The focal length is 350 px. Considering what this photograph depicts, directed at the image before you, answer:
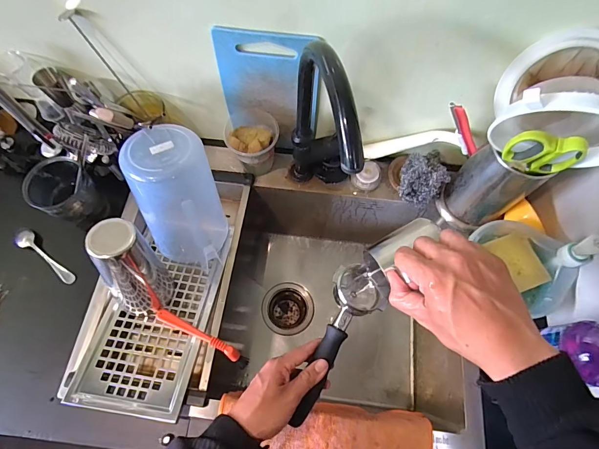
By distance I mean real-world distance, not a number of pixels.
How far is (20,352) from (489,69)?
794mm

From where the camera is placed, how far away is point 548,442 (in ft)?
0.82

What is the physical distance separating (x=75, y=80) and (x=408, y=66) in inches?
19.92

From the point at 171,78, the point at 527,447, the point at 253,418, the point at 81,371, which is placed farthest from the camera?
the point at 171,78

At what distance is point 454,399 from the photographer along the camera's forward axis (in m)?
0.53

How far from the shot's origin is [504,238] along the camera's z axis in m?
0.51

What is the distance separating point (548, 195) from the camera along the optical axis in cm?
57.0

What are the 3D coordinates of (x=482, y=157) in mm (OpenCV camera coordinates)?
(259, -95, 497)

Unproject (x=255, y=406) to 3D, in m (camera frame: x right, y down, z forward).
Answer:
(-0.049, 0.201, 0.389)

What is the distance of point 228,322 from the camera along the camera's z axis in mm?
738

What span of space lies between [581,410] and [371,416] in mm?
300

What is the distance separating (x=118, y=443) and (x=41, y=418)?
0.385 ft

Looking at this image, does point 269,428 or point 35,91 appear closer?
point 269,428

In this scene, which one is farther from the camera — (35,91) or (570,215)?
(35,91)

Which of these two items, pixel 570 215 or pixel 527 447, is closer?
pixel 527 447

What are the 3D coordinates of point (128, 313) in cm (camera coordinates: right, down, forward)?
(-26.6, 13.8, 54.6)

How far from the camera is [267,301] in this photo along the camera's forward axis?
0.76 metres

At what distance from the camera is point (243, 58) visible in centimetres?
48.8

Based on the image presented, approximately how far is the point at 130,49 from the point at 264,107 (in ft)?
0.69

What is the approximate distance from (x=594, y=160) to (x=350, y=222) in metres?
0.40

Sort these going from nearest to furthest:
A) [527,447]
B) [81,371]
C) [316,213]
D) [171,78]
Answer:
[527,447]
[81,371]
[171,78]
[316,213]

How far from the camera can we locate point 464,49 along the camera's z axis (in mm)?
450

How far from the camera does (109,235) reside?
440mm
